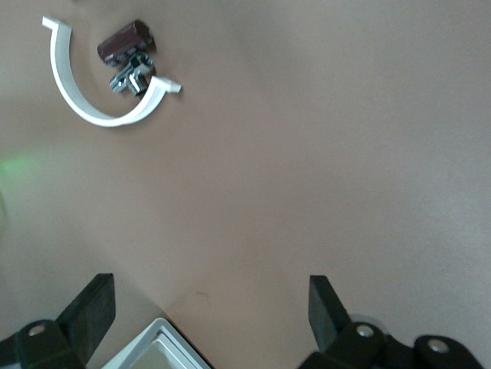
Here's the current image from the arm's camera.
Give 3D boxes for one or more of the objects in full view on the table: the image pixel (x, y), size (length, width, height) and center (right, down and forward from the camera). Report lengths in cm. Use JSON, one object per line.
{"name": "white curved plastic handle", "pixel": [60, 41], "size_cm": [19.5, 9.2, 2.6], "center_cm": [-17.3, -12.0, 39.3]}

